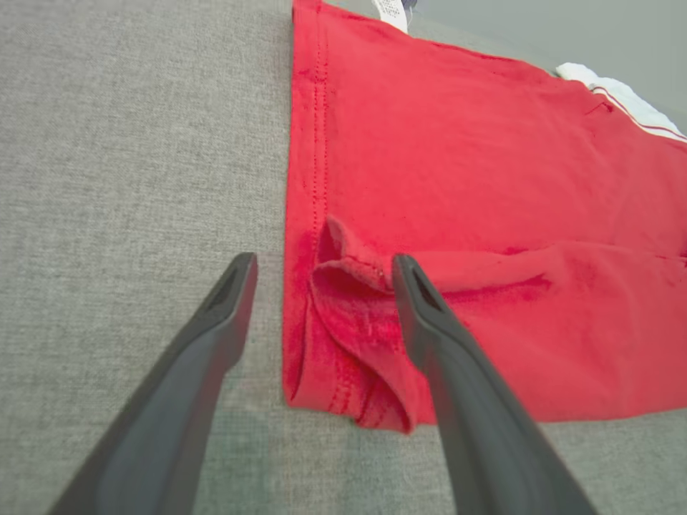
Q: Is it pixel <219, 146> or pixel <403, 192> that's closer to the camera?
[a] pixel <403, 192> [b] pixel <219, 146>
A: b
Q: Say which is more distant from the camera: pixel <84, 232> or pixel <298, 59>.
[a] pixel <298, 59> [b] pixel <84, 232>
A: a
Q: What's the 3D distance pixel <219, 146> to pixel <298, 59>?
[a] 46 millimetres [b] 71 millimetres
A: b
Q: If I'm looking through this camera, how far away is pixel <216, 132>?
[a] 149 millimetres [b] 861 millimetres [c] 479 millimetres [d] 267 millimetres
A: a
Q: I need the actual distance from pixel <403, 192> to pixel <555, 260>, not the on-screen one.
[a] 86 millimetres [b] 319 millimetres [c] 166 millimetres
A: a
